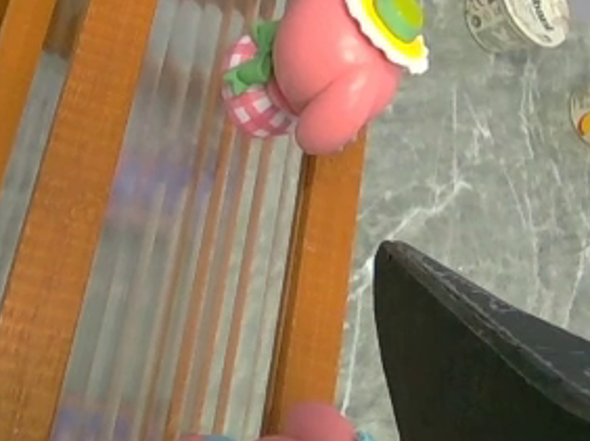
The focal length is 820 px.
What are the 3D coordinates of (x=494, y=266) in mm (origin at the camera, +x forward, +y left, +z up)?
(762, -173, -39)

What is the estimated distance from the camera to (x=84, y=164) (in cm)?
21.6

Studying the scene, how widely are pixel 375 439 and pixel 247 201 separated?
16.59 inches

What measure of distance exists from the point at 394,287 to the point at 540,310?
684mm

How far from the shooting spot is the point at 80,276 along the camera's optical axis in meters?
0.209

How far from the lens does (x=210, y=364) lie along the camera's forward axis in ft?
0.793

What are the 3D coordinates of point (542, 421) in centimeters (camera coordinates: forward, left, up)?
(8.7, -2.4, -2.0)

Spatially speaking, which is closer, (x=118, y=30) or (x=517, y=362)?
(x=517, y=362)

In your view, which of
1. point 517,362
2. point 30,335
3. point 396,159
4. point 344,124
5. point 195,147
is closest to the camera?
point 517,362

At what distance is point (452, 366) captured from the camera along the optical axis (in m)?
0.112

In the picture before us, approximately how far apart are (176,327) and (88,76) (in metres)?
0.077

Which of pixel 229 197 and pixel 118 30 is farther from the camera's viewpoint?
pixel 229 197

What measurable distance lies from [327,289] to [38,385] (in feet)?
0.318

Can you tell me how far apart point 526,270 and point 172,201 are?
595mm

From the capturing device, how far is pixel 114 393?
0.223 m

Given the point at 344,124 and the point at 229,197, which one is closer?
the point at 344,124

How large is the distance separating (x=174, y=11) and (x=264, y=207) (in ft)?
0.225

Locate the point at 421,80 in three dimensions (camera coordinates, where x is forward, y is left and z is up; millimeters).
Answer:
(755, -112, 127)

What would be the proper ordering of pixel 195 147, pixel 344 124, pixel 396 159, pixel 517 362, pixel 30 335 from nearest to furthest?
pixel 517 362 → pixel 30 335 → pixel 344 124 → pixel 195 147 → pixel 396 159

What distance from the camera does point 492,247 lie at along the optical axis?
0.765 metres

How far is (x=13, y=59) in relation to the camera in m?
0.350

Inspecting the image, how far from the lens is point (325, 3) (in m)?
0.221

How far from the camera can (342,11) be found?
0.219 meters
